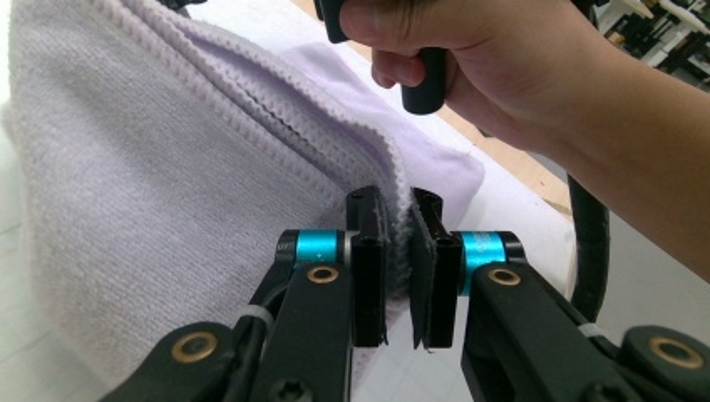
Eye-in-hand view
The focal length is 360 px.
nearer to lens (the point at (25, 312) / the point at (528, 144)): The point at (25, 312)
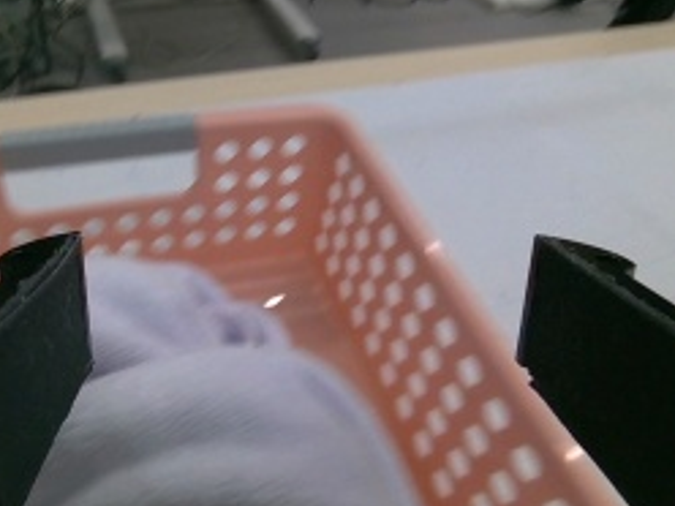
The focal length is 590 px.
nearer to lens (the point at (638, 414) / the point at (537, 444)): The point at (638, 414)
